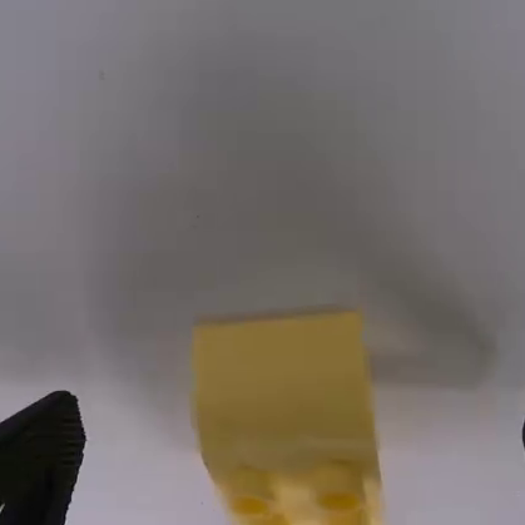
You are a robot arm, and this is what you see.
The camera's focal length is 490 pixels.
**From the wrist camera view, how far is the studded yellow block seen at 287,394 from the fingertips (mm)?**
Roughly 12 millimetres.

